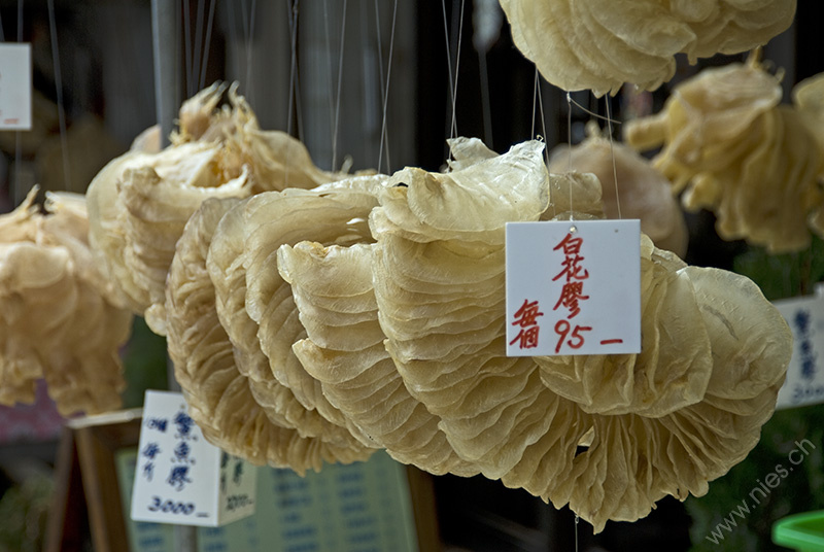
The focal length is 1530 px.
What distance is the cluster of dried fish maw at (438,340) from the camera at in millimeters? 912 millimetres
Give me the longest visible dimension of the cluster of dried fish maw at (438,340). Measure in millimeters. 377 millimetres
